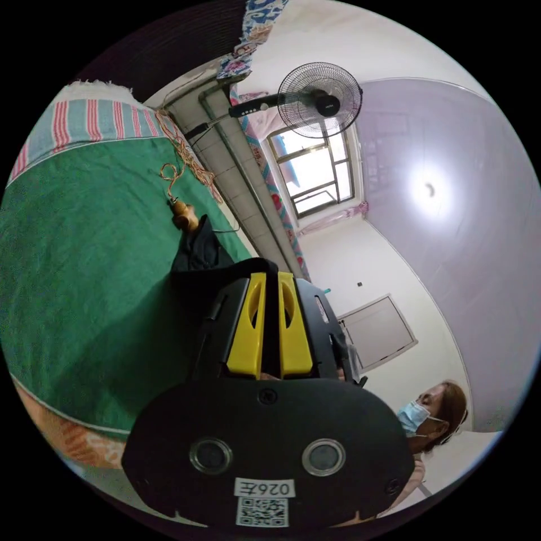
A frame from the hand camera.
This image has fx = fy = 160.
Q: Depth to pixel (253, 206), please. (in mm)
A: About 1263 mm.
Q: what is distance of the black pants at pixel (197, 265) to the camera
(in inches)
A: About 13.8 in.
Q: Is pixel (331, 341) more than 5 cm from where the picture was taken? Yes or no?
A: Yes.
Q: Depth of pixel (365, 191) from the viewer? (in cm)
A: About 339.8 cm.
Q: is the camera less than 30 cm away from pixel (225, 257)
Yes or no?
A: No.
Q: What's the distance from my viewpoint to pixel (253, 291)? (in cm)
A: About 10.2 cm.
